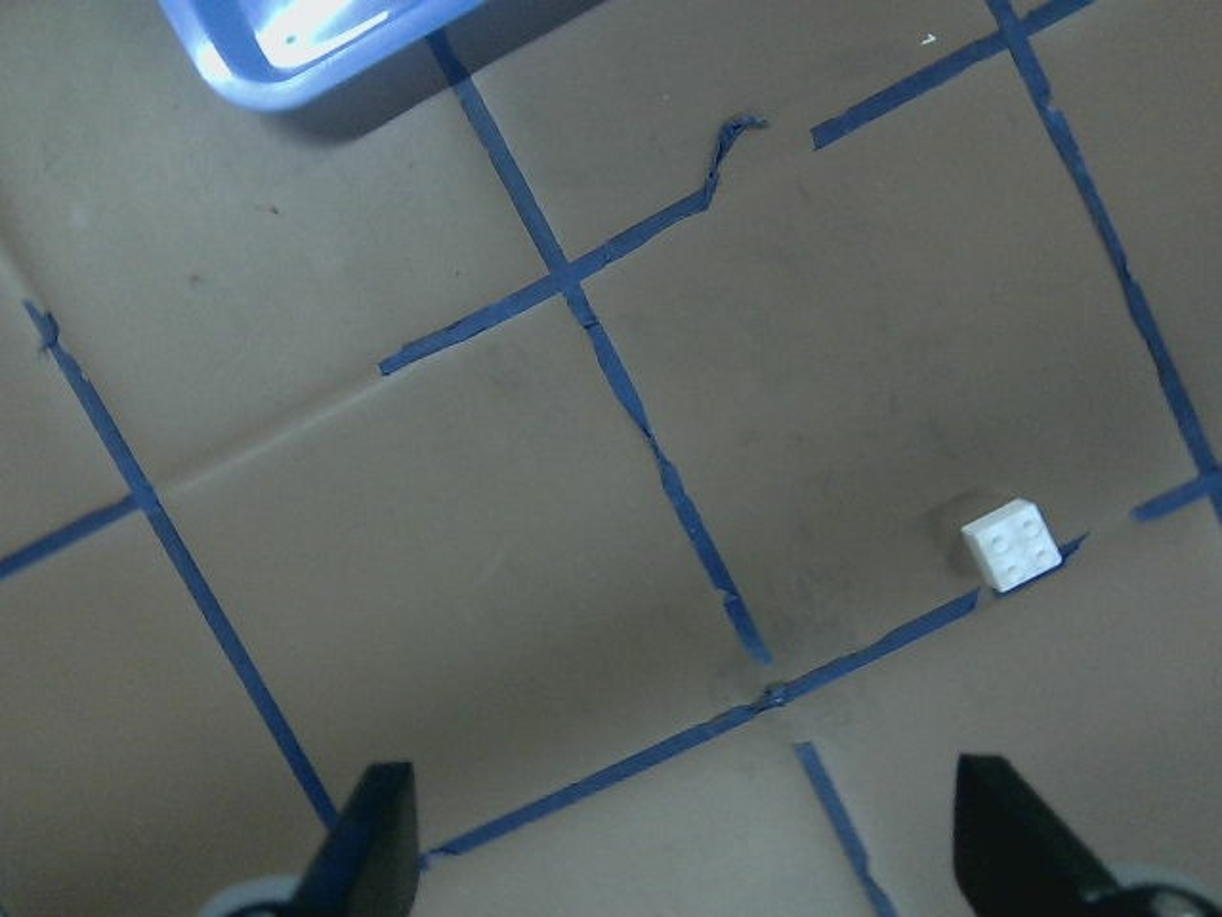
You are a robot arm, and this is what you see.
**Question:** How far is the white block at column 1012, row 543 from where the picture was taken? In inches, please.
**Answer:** 16.7

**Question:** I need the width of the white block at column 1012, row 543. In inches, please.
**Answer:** 1.4

